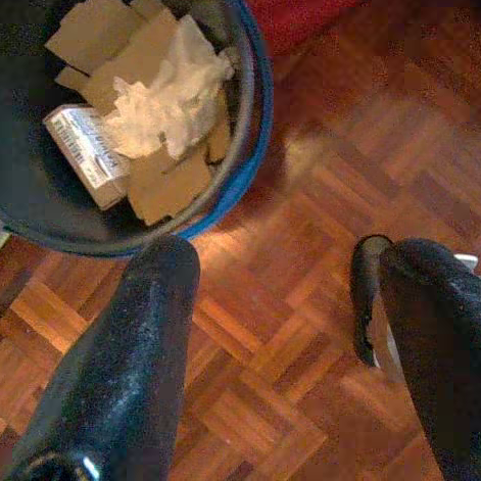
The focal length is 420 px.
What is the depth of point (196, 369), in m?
0.68
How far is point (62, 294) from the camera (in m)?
0.69
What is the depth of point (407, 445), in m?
0.64
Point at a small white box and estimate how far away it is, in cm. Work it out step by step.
Location: (85, 153)
Edge pixels: (61, 105), (123, 198)
Span in the image = sqrt((123 - 61)^2 + (198 - 105)^2) = 112 px
True span: about 12.0 cm
Depth = focal length * true span / span in the image = 420 * 12.0 / 112 = 45.0 cm
